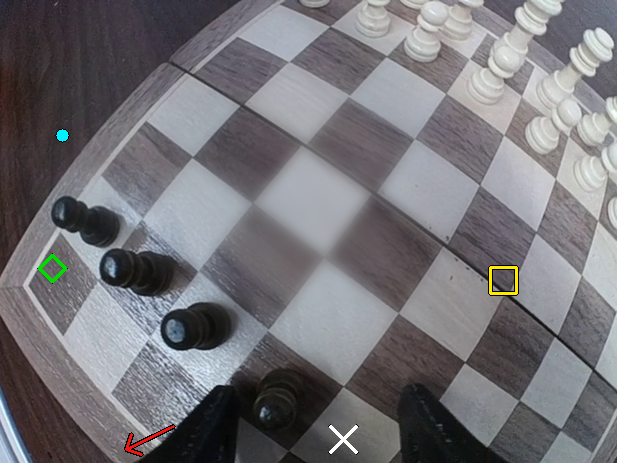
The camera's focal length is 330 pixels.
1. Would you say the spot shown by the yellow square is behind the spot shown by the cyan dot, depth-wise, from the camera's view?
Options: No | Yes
No
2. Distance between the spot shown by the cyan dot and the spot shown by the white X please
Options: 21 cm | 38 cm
21 cm
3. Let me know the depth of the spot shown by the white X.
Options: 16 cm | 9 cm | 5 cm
9 cm
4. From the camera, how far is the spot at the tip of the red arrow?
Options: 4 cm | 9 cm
9 cm
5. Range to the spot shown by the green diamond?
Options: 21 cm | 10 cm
10 cm
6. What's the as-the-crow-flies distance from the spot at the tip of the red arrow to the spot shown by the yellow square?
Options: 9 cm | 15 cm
15 cm
